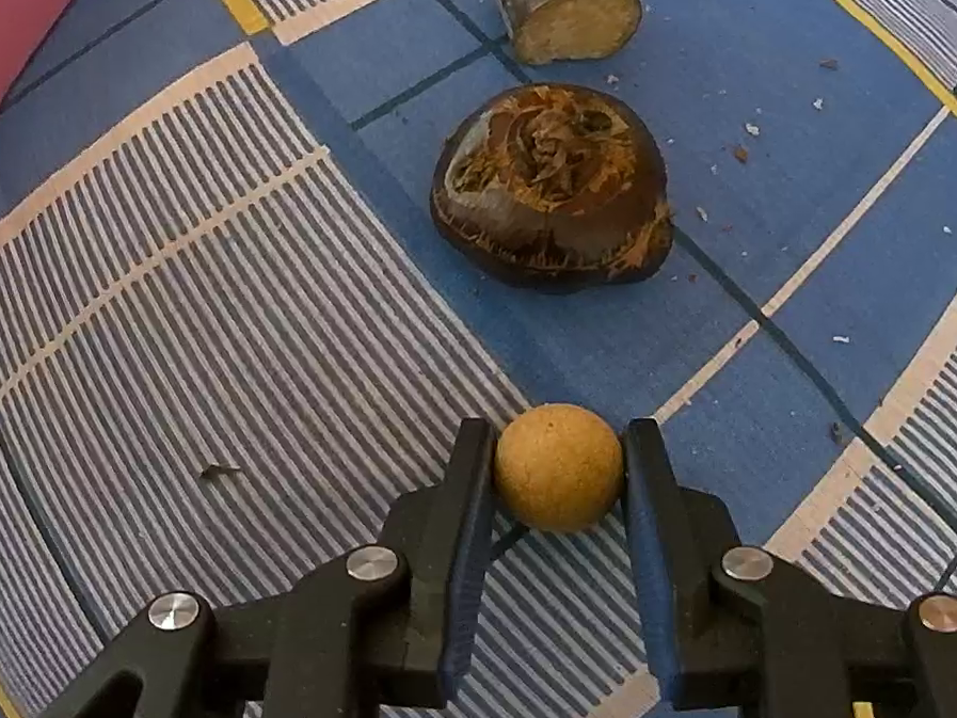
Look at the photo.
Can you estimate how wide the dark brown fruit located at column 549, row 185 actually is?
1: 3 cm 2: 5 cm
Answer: 2
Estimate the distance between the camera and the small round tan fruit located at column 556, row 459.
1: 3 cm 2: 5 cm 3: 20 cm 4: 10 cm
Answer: 4
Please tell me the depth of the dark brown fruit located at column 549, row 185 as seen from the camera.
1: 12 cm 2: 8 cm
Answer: 1
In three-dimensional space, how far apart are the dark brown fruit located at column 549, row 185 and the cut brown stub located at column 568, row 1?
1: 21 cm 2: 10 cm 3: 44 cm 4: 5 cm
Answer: 4
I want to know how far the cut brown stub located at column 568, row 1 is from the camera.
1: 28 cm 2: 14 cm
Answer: 2
